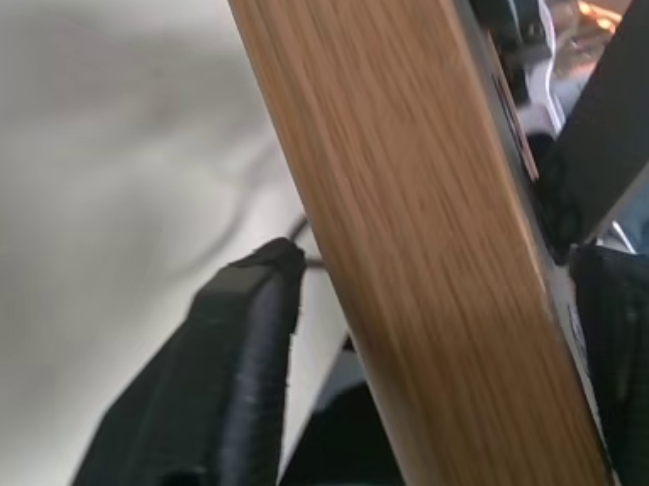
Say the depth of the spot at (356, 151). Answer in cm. 9.3
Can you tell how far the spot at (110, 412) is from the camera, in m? 0.071
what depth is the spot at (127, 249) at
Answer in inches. 10.6
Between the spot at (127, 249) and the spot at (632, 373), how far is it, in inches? 8.8
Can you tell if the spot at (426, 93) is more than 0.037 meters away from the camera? yep
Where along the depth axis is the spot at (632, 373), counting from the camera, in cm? 7.8
